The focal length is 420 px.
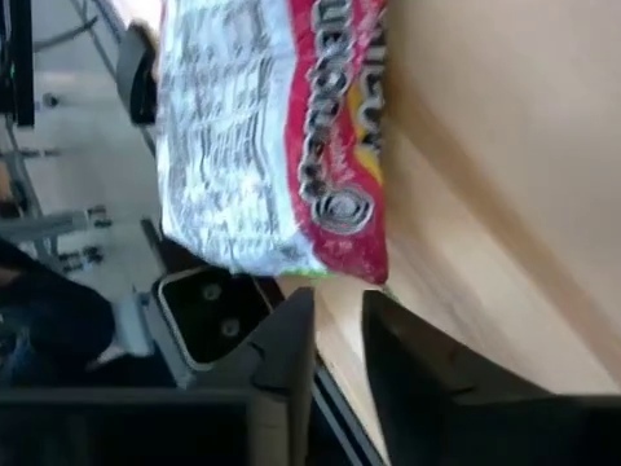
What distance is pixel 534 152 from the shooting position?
10.4 centimetres

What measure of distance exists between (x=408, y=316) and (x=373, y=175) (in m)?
0.040

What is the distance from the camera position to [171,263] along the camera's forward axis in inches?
7.40

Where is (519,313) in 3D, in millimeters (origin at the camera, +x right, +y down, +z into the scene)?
(57, 22, 116)

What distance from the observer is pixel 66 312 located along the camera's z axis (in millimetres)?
608

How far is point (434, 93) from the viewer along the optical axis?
0.121 metres

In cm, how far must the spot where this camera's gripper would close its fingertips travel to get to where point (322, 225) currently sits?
2.2

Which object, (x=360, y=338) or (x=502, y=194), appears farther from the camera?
(x=360, y=338)

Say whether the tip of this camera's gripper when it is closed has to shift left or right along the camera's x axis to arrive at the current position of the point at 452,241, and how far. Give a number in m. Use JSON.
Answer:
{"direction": "right", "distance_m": 0.034}

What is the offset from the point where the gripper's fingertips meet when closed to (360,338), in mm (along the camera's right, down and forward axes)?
(11, 22, 55)

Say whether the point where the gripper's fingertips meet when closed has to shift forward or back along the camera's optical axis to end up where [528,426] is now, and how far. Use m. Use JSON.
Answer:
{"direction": "back", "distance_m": 0.067}

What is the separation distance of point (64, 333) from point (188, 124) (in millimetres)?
624

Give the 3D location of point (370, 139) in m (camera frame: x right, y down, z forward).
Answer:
(0.016, -0.026, 0.115)

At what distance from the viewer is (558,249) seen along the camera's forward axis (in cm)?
10.5

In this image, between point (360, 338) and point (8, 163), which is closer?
point (360, 338)

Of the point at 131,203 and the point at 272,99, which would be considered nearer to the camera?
the point at 272,99

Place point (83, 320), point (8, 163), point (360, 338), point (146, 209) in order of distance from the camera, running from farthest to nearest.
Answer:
point (8, 163), point (146, 209), point (83, 320), point (360, 338)

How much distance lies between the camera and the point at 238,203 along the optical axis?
12.3cm

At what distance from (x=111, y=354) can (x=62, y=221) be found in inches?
91.28

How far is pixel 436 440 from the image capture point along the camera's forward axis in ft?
0.206

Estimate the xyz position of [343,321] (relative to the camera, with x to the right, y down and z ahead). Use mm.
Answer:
(13, 36, 169)

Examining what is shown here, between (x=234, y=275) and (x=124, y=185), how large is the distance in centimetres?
252.5

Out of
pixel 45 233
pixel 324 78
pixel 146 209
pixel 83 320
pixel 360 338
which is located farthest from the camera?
pixel 45 233

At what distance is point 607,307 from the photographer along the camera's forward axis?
0.327ft

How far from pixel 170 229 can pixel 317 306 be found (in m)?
0.070

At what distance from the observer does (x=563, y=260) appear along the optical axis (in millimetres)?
105

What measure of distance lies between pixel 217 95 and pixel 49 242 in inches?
118.99
